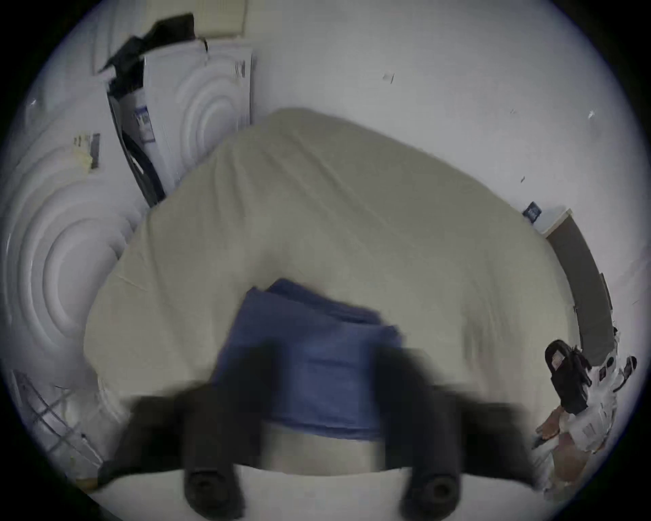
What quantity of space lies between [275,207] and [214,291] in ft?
0.639

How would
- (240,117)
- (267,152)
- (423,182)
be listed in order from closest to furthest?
(267,152) → (423,182) → (240,117)

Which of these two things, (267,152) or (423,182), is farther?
(423,182)

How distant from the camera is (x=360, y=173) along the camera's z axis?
1.579 feet

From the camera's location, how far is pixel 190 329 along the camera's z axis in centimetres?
21.0

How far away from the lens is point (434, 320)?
0.294 meters

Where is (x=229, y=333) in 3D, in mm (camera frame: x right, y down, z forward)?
(-123, 92, 215)

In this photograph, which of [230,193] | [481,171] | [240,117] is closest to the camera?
[230,193]

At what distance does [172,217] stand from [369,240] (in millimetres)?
396

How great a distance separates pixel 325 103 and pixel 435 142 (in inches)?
22.62

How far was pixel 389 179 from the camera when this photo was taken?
1.637ft

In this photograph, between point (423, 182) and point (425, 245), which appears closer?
point (425, 245)

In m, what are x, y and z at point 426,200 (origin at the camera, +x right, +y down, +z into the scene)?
(0.285, -0.172, 0.484)

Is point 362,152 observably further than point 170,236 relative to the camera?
Yes

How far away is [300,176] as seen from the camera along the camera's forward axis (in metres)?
0.423

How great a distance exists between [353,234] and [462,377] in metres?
0.340

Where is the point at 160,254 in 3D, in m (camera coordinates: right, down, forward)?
(-0.290, -0.011, 0.255)

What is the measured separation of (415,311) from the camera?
29.6 centimetres

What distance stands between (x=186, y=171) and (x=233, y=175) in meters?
0.271

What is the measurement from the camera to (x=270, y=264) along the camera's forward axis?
11.42 inches

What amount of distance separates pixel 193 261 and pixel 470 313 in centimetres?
52.5

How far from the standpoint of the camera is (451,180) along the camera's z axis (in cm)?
64.4

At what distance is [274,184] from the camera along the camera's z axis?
0.393m
